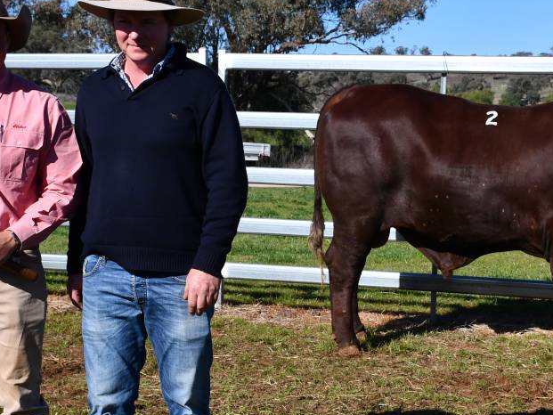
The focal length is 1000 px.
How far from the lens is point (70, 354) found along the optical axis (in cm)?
630

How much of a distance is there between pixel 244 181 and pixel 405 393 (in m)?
2.59

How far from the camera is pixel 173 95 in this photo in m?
3.31

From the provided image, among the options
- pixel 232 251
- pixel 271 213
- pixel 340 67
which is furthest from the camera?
pixel 271 213

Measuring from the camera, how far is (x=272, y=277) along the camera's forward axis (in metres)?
7.64

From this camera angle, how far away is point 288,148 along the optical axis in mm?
26949

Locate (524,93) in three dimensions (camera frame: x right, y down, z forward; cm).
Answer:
(1009, -465, 4071)

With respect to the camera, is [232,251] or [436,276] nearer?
[436,276]

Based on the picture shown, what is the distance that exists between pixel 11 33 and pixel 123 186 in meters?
0.76

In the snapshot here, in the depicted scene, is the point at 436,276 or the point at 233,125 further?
the point at 436,276

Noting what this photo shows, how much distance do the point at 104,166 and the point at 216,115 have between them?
1.38ft

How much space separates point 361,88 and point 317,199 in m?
0.79

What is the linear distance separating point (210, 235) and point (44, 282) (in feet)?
2.19

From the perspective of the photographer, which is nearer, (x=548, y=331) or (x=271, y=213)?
(x=548, y=331)

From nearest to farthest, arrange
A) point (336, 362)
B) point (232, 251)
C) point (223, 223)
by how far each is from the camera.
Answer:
point (223, 223) → point (336, 362) → point (232, 251)

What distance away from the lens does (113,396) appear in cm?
332

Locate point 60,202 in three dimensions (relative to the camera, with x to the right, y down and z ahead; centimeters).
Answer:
(-74, -2, 343)

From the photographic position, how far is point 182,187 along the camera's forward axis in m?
3.33

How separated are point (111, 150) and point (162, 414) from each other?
212 centimetres

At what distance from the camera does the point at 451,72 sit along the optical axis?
23.4ft

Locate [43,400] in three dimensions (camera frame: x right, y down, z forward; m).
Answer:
(-0.81, 0.67, 3.46)

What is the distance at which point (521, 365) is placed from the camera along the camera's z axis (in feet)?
20.2

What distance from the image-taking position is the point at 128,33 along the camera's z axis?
131 inches
